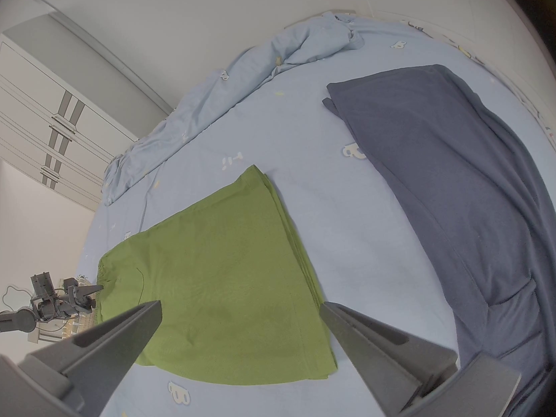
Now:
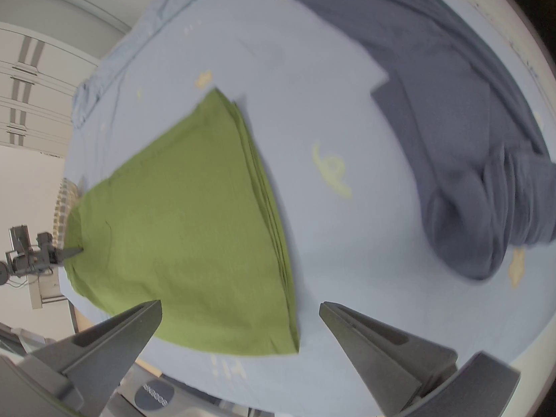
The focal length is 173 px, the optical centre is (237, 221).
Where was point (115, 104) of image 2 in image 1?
[141, 220]
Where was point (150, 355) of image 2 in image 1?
out of view
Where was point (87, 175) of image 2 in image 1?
hidden
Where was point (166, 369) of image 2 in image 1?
out of view
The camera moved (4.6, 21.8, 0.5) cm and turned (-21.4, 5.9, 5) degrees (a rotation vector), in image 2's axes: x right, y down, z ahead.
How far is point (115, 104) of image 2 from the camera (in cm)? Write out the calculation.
Same point in image 1: (141, 220)
Lens distortion: too large to triangulate
Depth by eye ≈ 39.7 cm
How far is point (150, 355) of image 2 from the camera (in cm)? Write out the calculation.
Same point in image 1: out of view, so can't triangulate
Depth by eye ≈ 22.8 cm
